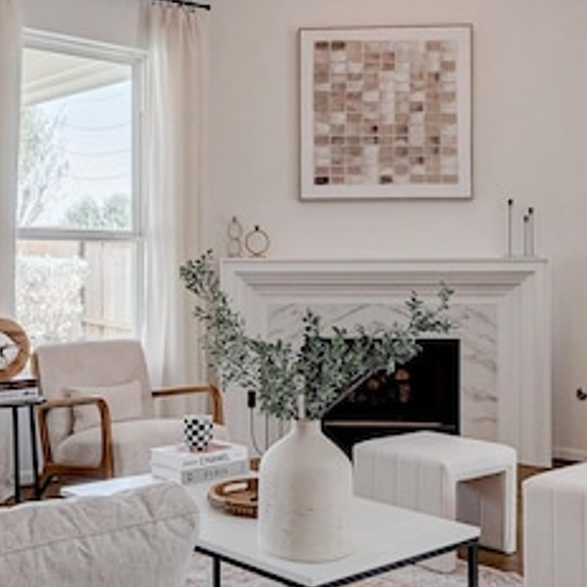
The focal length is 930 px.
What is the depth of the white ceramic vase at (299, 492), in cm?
233.2
